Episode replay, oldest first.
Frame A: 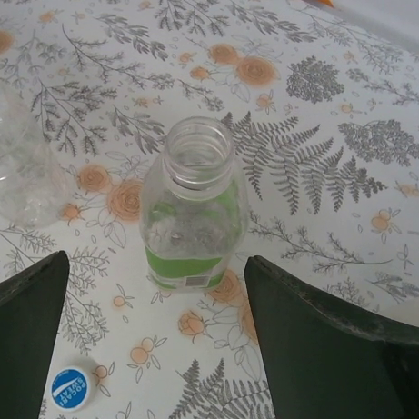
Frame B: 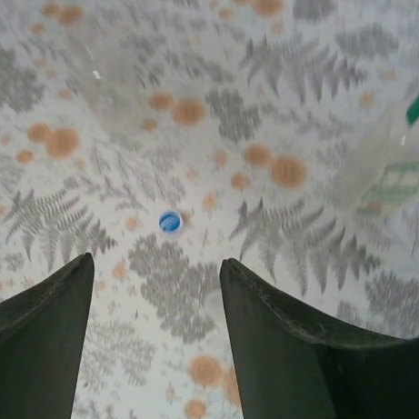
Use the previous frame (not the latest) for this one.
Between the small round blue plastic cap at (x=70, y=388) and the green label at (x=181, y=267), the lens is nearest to the green label.
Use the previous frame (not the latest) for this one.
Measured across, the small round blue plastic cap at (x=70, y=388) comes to 0.03m.
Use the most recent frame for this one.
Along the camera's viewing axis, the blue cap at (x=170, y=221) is 0.41m out.
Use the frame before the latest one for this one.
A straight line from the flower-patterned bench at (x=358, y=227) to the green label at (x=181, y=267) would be 0.18m long.
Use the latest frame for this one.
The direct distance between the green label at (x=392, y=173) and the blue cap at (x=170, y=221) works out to 0.22m.
